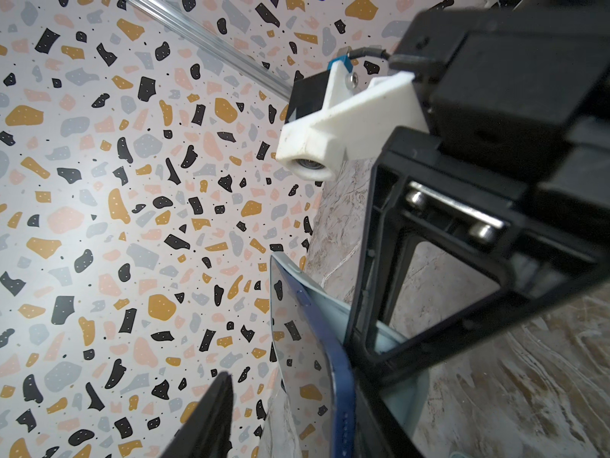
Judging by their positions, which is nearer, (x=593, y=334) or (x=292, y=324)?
(x=292, y=324)

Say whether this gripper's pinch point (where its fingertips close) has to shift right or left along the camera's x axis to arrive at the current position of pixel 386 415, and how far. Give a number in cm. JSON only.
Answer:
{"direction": "right", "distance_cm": 2.9}

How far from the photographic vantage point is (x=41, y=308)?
1.602ft

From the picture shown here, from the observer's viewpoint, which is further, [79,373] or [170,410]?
[170,410]

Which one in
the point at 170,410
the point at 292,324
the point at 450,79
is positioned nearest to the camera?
the point at 450,79

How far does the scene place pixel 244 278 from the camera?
0.69 m

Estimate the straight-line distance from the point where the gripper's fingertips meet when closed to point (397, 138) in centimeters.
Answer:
9.2

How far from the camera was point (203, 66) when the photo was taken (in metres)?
0.67

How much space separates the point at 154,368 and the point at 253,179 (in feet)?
1.65

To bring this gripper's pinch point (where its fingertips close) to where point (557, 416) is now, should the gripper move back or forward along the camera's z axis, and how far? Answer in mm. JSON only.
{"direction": "forward", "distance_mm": 146}

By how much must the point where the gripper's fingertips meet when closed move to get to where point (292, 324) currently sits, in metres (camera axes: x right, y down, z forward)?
(0.000, -0.009, 0.038)

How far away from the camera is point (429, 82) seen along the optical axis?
0.250ft

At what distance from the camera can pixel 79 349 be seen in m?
0.51

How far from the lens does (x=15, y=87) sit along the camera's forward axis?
1.640 feet

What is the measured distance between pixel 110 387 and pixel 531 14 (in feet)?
2.51

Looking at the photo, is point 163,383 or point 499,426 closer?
point 499,426

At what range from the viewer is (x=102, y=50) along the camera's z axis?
57.3 cm

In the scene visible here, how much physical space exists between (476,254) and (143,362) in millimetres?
705

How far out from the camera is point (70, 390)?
496 millimetres

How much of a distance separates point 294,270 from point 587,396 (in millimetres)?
281

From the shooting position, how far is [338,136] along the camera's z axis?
0.14 m

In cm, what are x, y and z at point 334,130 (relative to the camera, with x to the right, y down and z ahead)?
(1.5, -4.6, 13.3)

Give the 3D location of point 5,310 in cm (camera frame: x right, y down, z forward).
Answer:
(-59.5, 14.9, 46.3)

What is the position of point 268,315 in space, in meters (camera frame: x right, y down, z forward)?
(-0.105, 0.228, 0.708)

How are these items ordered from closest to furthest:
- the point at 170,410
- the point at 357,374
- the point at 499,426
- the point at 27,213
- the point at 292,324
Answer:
the point at 357,374
the point at 292,324
the point at 499,426
the point at 27,213
the point at 170,410

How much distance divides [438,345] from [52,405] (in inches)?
29.78

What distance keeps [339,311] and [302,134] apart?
0.09 meters
